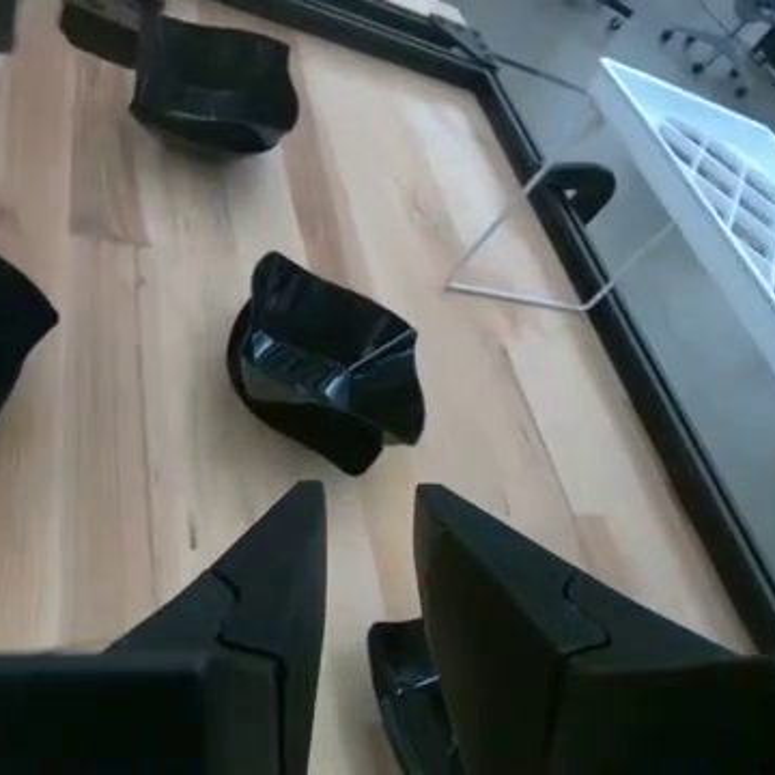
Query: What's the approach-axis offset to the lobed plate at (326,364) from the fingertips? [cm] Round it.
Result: 22 cm
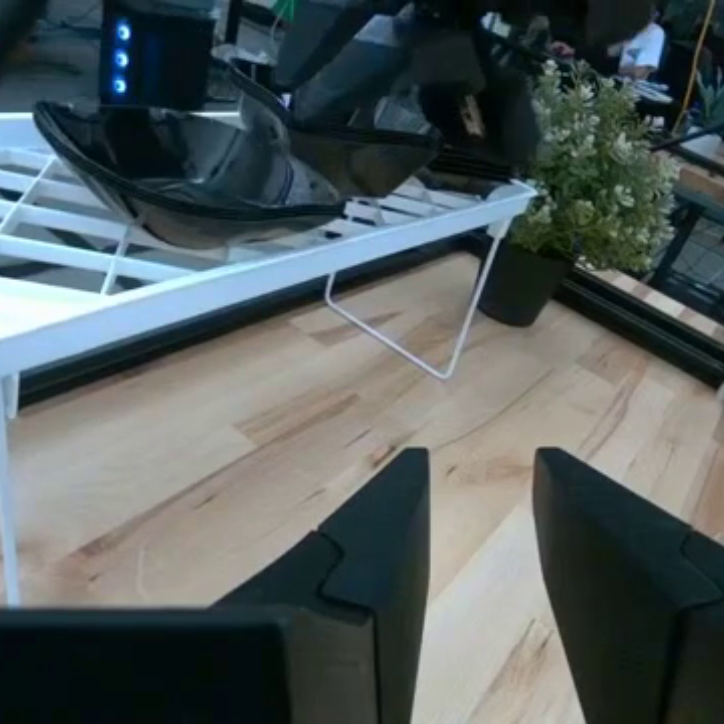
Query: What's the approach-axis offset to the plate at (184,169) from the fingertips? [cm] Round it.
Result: 15 cm
